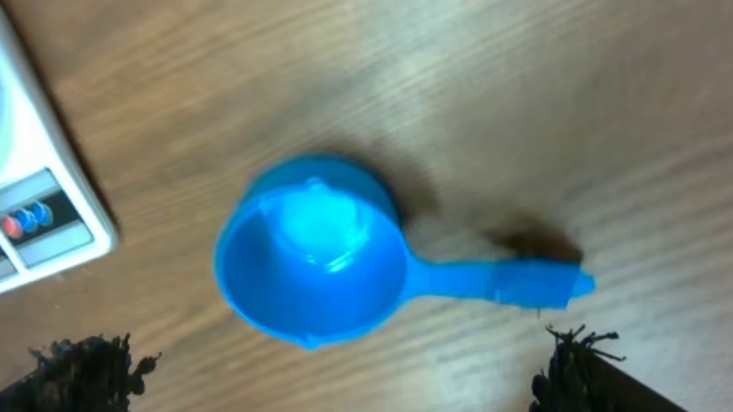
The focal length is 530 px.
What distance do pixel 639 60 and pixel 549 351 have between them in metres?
0.152

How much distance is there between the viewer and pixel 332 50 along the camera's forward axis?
261mm

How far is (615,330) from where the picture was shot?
0.274 m

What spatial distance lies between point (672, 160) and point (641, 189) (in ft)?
0.059

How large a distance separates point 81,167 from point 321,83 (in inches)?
6.60

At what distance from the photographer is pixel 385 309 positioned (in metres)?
0.250

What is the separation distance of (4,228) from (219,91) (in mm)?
176

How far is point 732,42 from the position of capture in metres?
0.223

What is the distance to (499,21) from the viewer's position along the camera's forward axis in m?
0.240

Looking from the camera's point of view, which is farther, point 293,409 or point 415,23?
point 293,409

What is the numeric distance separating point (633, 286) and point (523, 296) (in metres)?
0.067

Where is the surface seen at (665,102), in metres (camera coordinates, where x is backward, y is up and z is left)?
(-0.236, 0.046, -0.132)

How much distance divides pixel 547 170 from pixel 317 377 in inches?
7.19

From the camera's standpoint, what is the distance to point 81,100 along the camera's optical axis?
30.4cm

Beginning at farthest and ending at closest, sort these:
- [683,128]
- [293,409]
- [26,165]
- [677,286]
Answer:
[293,409] > [26,165] > [677,286] > [683,128]

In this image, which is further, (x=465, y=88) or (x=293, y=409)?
(x=293, y=409)

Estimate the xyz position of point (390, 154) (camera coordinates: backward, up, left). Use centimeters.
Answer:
(-27.1, 2.7, -1.2)

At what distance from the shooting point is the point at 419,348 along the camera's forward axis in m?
0.303

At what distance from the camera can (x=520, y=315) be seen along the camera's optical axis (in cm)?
28.3

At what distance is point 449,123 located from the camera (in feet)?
0.853

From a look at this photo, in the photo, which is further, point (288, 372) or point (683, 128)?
point (288, 372)

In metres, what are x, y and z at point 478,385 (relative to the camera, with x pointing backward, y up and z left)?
(-0.302, -0.100, -0.062)

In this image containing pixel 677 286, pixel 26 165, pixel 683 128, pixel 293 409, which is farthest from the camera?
pixel 293 409
